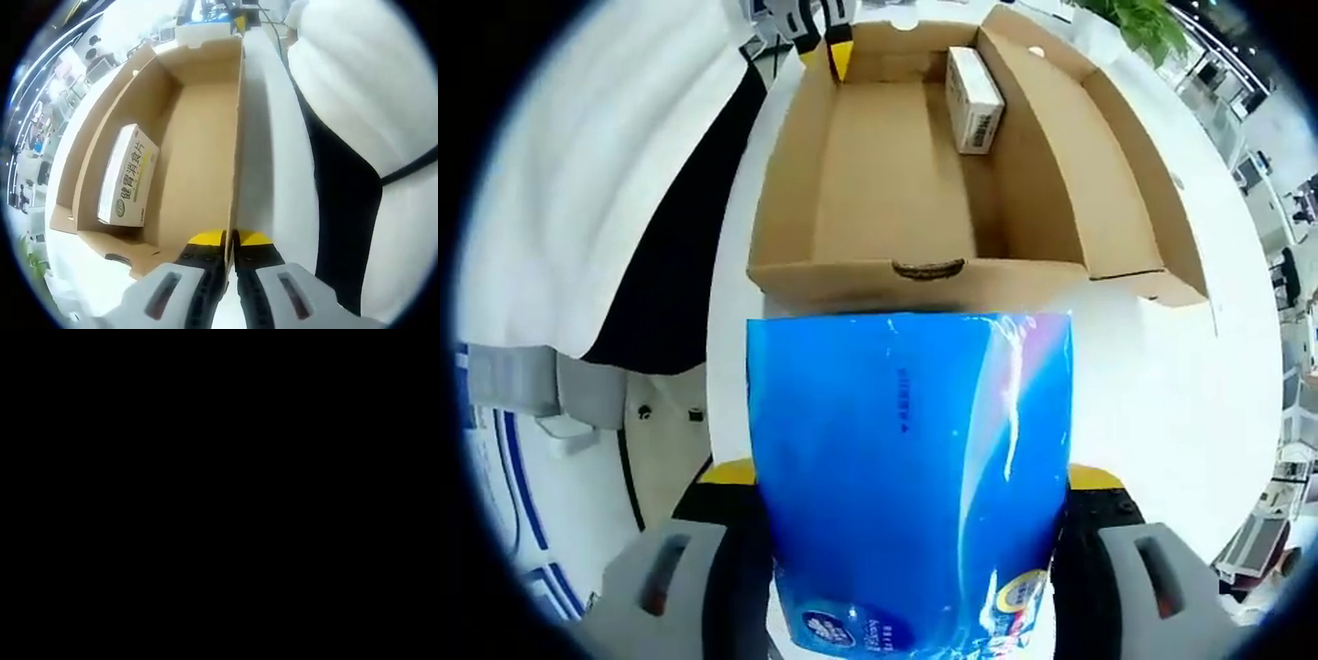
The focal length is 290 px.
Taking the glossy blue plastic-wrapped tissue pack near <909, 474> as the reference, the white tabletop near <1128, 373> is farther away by 5.2in.
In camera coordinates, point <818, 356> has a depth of 2.8in.
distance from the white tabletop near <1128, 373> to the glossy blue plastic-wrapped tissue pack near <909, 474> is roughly 9.3in
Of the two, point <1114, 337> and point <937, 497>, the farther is point <1114, 337>.
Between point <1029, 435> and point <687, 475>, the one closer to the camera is point <1029, 435>.
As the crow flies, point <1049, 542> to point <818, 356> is 3.4in.
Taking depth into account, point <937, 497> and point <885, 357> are 1.5in apart.
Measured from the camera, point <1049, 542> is 2.4in away.
